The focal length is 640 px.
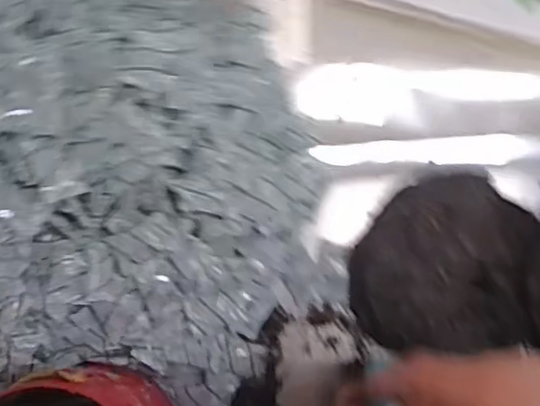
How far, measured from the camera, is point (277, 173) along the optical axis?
0.657 m

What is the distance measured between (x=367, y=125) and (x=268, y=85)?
104mm

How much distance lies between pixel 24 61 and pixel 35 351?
0.258 metres

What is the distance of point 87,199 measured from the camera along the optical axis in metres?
0.567

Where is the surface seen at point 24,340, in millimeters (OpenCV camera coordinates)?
(-223, 125, 559)

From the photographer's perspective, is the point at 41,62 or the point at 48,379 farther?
the point at 41,62

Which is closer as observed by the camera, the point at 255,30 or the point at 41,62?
the point at 41,62

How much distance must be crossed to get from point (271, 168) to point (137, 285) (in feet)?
0.592

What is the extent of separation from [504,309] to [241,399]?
270 millimetres

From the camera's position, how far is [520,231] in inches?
25.94

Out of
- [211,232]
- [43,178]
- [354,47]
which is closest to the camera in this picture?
[43,178]

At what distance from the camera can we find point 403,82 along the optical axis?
657mm

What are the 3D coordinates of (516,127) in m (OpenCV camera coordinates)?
(0.237, -0.072, 0.659)

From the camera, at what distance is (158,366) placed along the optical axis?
0.604m

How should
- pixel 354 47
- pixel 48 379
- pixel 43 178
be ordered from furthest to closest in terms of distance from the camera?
1. pixel 354 47
2. pixel 43 178
3. pixel 48 379

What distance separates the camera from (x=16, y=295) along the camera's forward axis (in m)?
0.542

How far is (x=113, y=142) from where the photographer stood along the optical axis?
1.804 ft

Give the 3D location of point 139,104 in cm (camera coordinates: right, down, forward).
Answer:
(-11.7, -8.8, 57.1)

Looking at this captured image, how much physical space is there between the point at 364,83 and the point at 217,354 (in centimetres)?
30.5

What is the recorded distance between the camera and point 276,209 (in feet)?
2.066

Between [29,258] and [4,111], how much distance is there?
131 mm

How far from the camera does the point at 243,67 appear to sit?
0.645 meters

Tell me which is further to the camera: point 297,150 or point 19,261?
point 297,150
